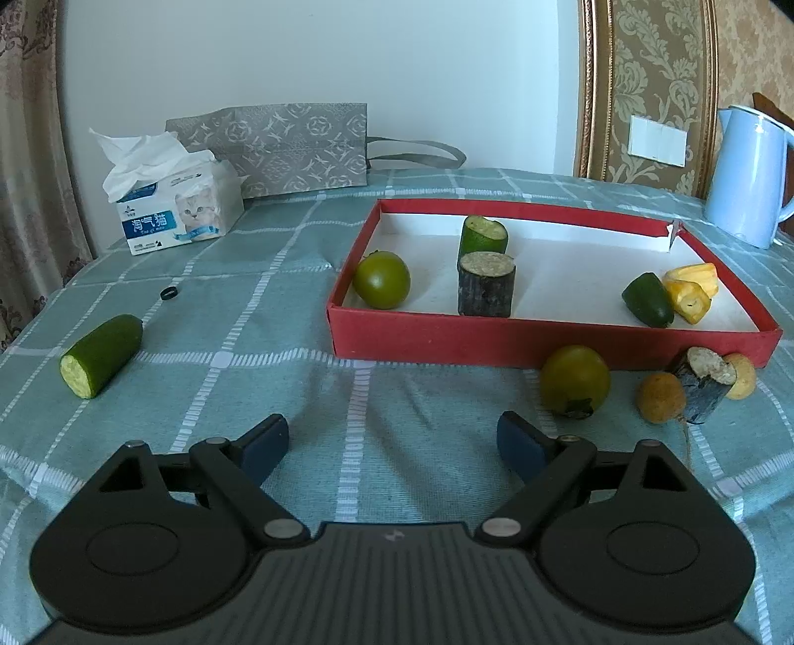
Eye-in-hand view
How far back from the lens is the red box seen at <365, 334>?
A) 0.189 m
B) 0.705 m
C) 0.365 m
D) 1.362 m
A)
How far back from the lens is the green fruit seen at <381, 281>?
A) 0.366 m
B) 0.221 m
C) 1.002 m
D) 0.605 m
B)
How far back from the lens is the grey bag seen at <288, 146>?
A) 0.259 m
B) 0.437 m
B)
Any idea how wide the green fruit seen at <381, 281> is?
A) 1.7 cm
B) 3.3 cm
B)
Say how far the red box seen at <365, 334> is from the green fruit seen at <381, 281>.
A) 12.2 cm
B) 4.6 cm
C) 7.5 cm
B)
